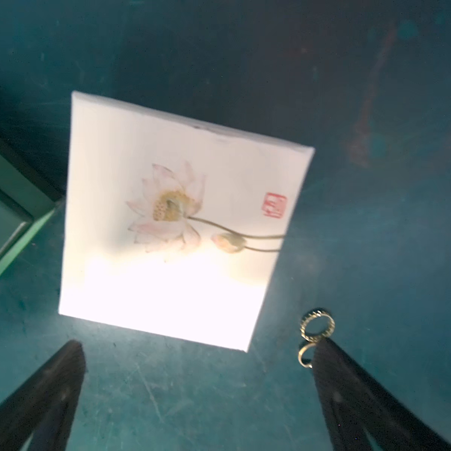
how far left right up down to get on the red stamp at (274,202)
Answer:
30 mm to the right / 50 mm up
What is the depth gap between the gripper fingertips and the red stamp at (274,202), along the approach direction only?
Answer:
~25 mm
